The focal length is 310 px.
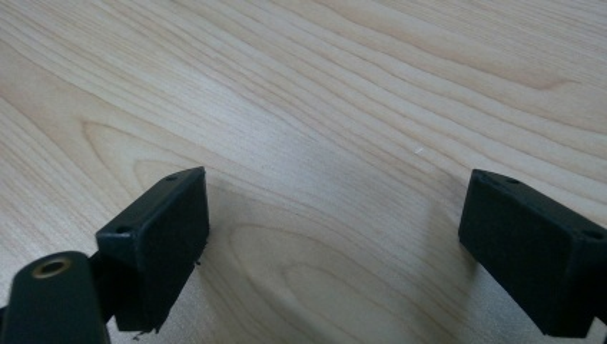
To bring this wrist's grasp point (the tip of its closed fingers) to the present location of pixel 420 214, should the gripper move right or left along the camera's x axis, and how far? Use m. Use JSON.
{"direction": "right", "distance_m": 0.031}

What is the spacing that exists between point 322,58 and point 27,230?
0.127 m

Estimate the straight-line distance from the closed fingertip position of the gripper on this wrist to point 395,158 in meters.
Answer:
0.029

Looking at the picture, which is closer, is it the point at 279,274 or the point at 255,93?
the point at 279,274

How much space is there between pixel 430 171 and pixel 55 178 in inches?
5.31

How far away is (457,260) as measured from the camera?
0.320ft

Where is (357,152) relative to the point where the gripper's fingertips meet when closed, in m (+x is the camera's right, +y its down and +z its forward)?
(0.011, -0.016, 0.003)

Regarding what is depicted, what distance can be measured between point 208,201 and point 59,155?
2.42 inches

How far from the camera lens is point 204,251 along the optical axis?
0.099m

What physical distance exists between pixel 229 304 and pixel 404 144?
0.269 feet

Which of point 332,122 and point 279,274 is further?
point 332,122

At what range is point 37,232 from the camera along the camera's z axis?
0.102m

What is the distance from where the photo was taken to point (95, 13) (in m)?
0.152

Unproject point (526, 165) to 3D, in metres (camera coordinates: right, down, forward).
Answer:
(0.082, -0.003, 0.113)

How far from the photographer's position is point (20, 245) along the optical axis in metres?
0.100

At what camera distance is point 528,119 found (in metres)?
0.122

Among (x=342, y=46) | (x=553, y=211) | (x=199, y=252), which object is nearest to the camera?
(x=553, y=211)

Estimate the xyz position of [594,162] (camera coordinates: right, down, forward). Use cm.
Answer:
(10.8, -0.4, 11.3)

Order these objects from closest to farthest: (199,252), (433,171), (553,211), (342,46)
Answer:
(553,211) < (199,252) < (433,171) < (342,46)

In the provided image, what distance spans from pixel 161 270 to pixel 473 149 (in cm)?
11.1

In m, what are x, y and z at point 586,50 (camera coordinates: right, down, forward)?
(0.129, -0.055, 0.140)

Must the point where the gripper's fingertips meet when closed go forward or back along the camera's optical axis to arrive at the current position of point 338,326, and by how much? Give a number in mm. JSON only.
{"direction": "back", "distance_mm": 23}

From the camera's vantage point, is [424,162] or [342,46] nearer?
[424,162]

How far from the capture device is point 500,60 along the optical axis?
0.450ft

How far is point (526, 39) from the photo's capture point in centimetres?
14.3

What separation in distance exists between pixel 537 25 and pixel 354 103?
0.340 feet

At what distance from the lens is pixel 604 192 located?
0.353ft
